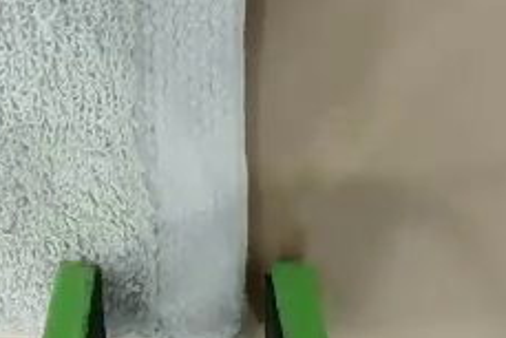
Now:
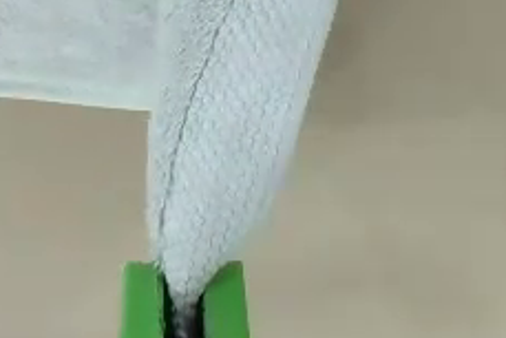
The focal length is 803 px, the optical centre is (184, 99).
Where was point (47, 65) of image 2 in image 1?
out of view
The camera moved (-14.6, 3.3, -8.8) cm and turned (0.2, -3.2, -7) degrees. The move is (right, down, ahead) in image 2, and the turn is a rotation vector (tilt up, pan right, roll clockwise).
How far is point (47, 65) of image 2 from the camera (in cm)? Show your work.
Match in image 1: out of view, so can't triangulate
Depth: about 27.0 cm
